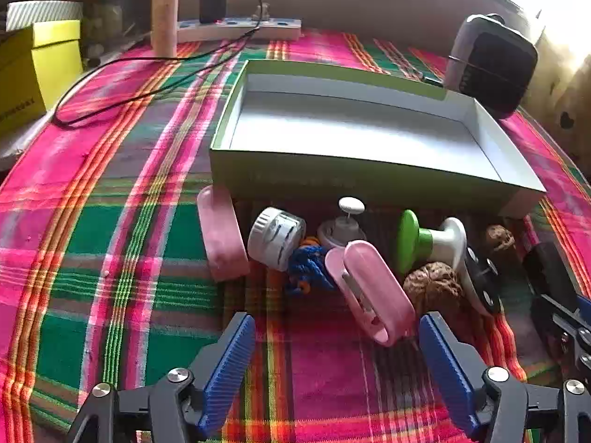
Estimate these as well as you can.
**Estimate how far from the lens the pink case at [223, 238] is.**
12.2 centimeters

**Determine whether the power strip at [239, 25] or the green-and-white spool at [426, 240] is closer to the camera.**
The green-and-white spool

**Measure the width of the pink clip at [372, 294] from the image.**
2.5 centimeters

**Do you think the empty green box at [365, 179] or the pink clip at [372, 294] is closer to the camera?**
The pink clip

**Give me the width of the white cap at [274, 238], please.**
2.3 centimeters

